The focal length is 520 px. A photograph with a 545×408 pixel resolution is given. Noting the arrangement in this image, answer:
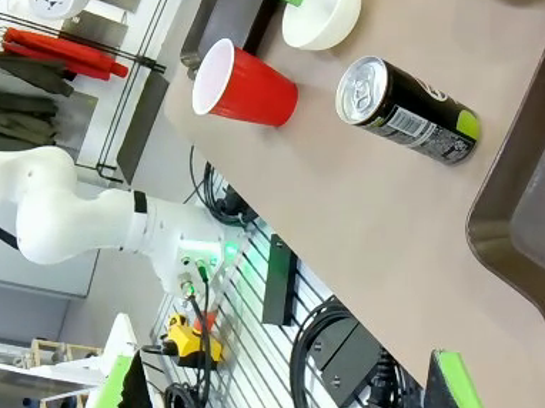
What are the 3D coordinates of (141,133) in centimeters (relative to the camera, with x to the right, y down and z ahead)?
(-95.9, -52.1, 370.6)

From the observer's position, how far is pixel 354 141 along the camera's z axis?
0.53 meters

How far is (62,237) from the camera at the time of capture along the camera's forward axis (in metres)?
0.81

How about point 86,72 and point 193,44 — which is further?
point 86,72

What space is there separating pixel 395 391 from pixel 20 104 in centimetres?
350.4

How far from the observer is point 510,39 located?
1.262 ft

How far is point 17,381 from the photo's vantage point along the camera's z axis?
0.86m

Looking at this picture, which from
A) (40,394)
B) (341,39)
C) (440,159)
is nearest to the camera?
(440,159)

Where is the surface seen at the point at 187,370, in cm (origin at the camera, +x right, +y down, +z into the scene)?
(-16.4, 31.9, 95.3)

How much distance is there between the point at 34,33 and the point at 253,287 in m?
3.00

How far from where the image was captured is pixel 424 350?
15.55 inches

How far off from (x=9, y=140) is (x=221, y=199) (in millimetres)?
3050

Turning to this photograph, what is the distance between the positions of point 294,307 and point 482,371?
465mm

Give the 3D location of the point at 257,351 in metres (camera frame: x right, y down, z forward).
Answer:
(-0.025, 0.246, 0.839)

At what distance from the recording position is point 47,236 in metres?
0.80

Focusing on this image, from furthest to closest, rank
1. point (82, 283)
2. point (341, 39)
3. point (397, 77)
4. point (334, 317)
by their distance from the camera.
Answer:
point (82, 283), point (334, 317), point (341, 39), point (397, 77)

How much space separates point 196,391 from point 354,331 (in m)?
0.40

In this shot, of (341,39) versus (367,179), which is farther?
(341,39)

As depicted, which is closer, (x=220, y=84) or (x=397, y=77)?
(x=397, y=77)

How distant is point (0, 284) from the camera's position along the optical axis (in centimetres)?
370.4

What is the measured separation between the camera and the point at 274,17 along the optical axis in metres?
0.72

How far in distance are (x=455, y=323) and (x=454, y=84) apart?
0.668ft

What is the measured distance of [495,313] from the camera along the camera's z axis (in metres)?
0.35
